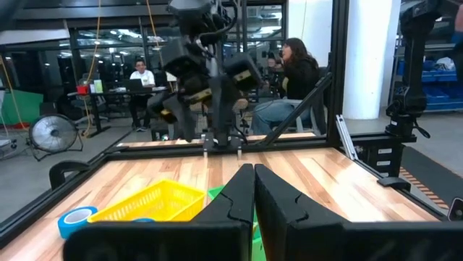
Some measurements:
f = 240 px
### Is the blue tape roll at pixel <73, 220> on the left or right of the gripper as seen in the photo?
Left.

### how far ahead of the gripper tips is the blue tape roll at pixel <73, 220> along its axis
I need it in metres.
0.225m.

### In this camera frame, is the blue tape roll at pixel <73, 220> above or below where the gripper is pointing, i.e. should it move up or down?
Down.

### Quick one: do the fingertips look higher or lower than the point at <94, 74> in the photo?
Lower.

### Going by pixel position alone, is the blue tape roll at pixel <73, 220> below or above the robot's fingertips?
Below.

